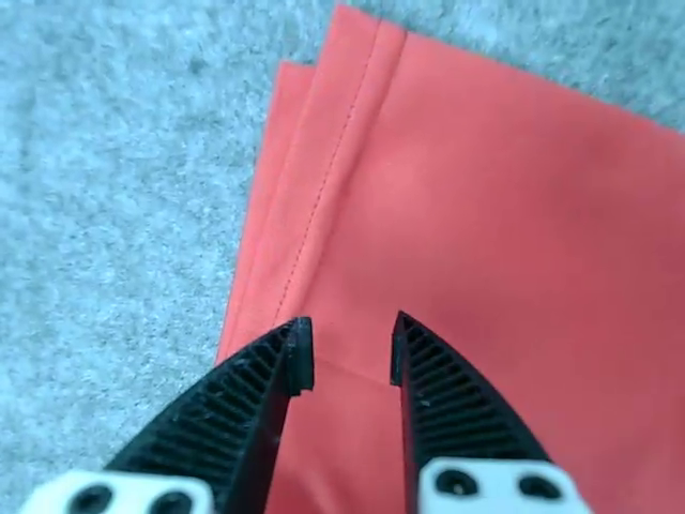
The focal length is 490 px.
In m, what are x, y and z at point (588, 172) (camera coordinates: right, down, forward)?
(0.072, -0.022, 0.138)

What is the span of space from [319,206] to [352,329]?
0.123 feet

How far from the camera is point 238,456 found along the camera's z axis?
84 millimetres

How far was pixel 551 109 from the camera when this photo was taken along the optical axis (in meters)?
0.13

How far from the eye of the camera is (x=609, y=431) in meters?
0.15

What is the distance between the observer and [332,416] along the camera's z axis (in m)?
0.15

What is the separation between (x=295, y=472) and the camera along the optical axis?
0.15 m

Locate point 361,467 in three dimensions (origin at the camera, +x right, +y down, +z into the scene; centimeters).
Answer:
(1.0, 6.9, 15.5)

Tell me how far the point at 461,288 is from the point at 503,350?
2.3 centimetres

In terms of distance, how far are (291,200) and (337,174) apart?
0.01 meters

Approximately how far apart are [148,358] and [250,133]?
0.08 meters

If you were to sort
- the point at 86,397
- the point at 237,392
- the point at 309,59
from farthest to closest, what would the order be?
the point at 86,397 → the point at 309,59 → the point at 237,392

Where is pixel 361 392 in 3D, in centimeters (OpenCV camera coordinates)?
(1.0, 4.3, 14.9)

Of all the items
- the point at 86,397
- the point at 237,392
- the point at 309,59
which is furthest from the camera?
the point at 86,397

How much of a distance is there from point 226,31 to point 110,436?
0.13m

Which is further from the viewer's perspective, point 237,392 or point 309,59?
point 309,59

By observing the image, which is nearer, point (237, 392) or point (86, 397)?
point (237, 392)

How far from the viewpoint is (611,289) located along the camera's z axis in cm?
14.7

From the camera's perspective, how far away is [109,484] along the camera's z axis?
7.4 cm

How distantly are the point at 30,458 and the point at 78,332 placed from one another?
50mm

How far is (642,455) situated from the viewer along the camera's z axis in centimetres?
15.2

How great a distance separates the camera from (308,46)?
127 mm
